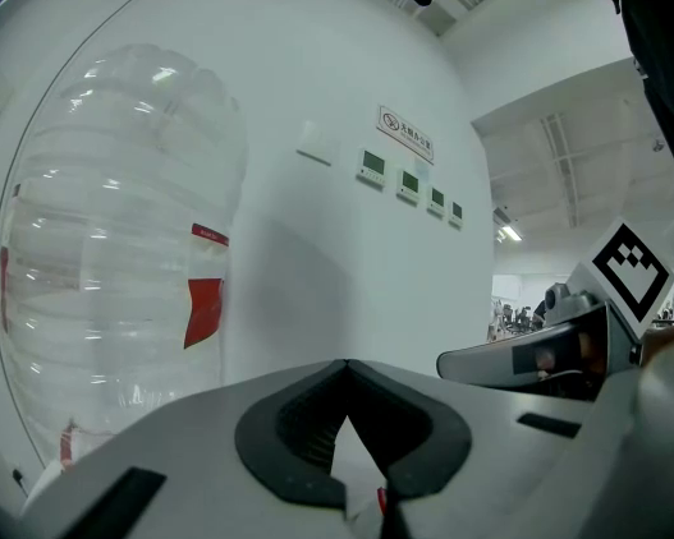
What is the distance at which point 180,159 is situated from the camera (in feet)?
0.36

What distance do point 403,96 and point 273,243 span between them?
2.382ft

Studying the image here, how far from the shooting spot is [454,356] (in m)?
0.14

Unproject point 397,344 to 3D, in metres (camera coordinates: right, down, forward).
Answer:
(0.158, 0.200, 0.479)

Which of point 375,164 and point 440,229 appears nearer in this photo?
point 375,164

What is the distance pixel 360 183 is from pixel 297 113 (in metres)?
0.23

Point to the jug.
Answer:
(115,263)

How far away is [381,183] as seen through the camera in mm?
478

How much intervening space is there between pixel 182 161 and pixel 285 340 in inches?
13.20

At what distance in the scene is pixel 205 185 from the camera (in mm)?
136

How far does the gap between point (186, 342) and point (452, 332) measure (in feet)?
2.34

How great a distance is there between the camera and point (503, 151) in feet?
6.25

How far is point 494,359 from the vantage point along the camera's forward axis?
0.11 metres

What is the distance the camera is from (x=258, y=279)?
1.144 feet

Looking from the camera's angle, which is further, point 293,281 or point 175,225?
point 293,281

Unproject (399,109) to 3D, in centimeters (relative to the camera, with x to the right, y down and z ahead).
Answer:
(21.2, -55.9, 53.3)

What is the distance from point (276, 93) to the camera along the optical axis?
0.36 meters
